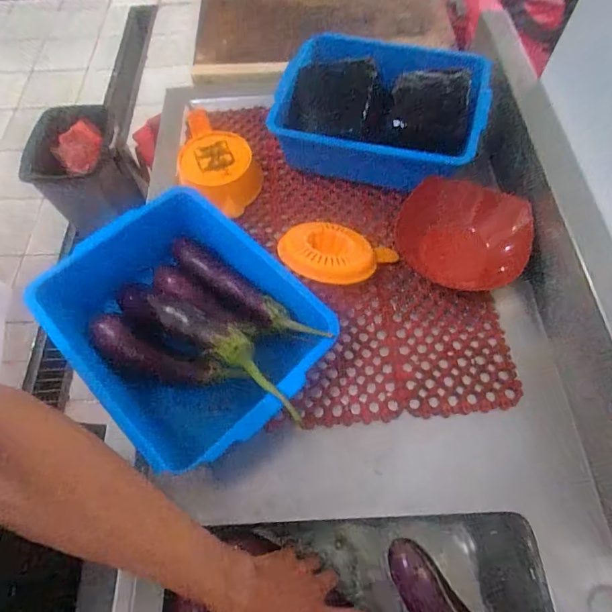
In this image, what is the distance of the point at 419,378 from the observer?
0.514m

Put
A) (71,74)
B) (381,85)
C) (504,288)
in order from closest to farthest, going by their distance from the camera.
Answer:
(504,288) < (381,85) < (71,74)

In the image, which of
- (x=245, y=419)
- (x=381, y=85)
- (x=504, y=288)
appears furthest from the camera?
(x=381, y=85)

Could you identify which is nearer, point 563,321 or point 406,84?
point 563,321

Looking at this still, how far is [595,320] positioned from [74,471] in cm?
52.3

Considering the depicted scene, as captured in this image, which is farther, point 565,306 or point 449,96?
point 449,96

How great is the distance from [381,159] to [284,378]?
1.197ft

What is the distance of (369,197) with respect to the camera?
64.9 centimetres

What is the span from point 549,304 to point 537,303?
14 mm

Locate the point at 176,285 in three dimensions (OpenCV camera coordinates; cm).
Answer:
(-17.2, -2.7, 53.6)

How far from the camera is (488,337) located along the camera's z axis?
53.6 centimetres

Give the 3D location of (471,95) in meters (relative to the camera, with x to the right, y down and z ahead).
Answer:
(0.245, -0.312, 0.599)

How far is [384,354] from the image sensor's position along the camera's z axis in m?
0.531

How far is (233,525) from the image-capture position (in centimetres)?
44.9

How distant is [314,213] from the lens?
2.122ft

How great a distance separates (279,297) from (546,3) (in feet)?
2.948

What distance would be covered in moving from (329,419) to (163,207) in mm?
342

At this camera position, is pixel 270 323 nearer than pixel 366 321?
Yes

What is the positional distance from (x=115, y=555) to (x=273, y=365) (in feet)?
0.688

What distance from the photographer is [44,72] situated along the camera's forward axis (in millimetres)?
2207

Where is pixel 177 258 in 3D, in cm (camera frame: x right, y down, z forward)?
(-17.2, -6.4, 54.0)

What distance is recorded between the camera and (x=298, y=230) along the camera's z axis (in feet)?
1.815

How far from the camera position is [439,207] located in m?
0.580
